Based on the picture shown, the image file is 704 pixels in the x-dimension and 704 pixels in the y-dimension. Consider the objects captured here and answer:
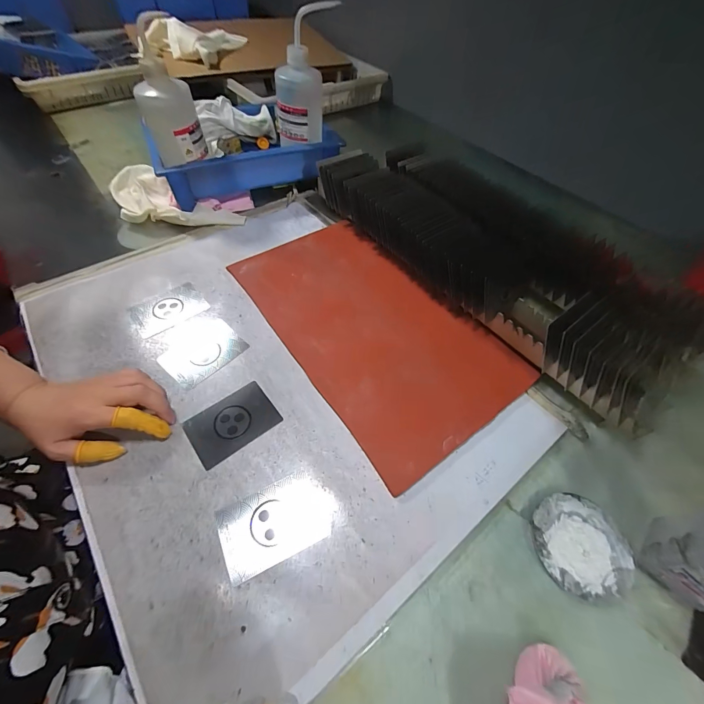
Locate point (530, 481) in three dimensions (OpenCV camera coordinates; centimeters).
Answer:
(17.9, 13.0, 33.3)

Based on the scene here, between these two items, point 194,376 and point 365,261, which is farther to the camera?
point 365,261

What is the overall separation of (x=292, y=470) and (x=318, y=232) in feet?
1.269

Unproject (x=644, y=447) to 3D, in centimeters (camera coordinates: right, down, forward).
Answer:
(32.0, 10.5, 36.3)

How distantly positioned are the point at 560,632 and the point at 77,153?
109.9 cm

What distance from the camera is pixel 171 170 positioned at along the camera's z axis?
1.624 feet

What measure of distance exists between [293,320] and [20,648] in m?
0.338

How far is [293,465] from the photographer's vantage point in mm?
327

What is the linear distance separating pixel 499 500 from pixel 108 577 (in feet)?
1.132

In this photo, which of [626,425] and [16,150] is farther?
[16,150]

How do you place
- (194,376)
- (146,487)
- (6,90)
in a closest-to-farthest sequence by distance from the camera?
(146,487)
(194,376)
(6,90)

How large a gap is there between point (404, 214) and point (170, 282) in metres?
0.341

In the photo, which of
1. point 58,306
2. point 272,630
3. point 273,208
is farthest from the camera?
point 273,208

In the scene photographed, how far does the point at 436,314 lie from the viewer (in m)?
0.441

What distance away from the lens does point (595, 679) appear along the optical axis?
0.249 metres

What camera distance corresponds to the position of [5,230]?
1286 millimetres

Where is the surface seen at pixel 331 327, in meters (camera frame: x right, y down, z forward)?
(-0.027, -0.032, 0.428)

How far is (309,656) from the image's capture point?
244 mm

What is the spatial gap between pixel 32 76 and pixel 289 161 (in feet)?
2.560

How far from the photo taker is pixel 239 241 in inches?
21.39

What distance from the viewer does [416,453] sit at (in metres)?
0.335

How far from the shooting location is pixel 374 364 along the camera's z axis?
39.1 cm

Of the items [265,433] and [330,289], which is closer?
[265,433]
